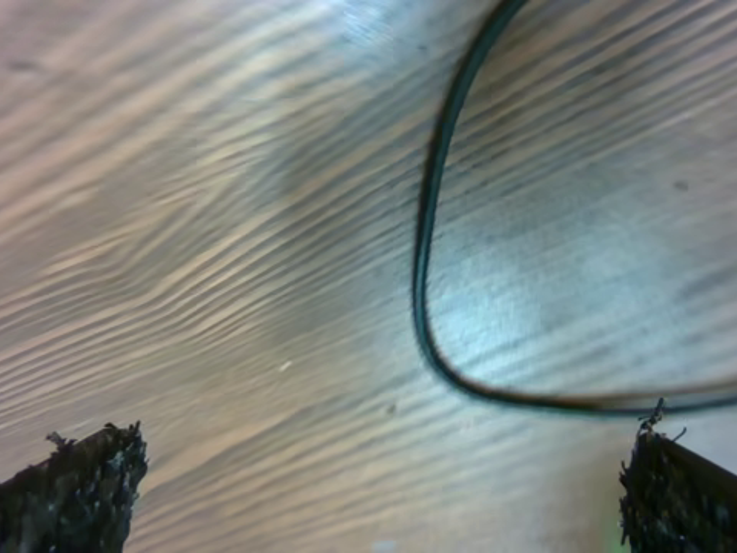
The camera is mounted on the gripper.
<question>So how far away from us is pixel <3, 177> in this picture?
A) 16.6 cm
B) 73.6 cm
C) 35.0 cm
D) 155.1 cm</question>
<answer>A</answer>
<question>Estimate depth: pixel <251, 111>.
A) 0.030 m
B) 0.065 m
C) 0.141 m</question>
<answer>C</answer>
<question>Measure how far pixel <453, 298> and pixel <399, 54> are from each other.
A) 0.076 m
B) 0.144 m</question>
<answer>A</answer>
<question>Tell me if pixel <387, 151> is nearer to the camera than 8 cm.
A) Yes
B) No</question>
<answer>B</answer>
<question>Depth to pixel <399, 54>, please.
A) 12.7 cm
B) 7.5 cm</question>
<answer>A</answer>
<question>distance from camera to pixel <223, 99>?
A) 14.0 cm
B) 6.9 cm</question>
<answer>A</answer>
